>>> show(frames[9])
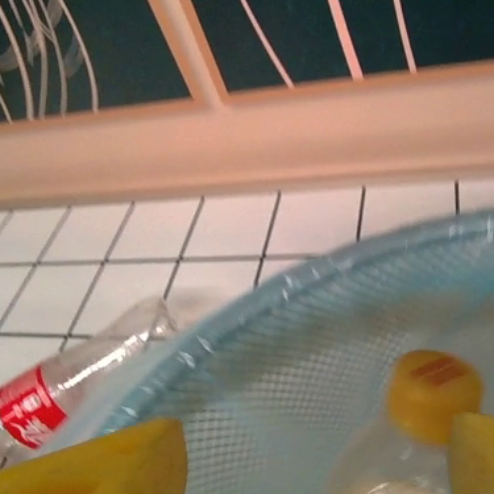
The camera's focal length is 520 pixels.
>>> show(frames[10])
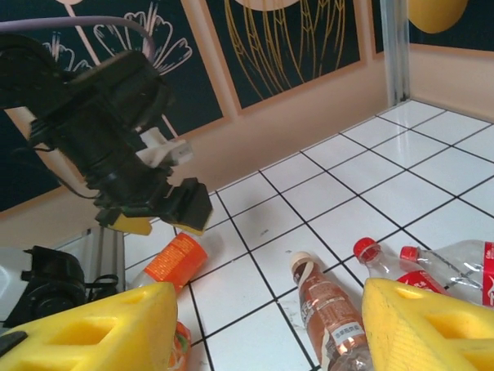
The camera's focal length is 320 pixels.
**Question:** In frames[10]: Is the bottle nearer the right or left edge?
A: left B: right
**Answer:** B: right

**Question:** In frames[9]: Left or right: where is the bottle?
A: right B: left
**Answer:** B: left

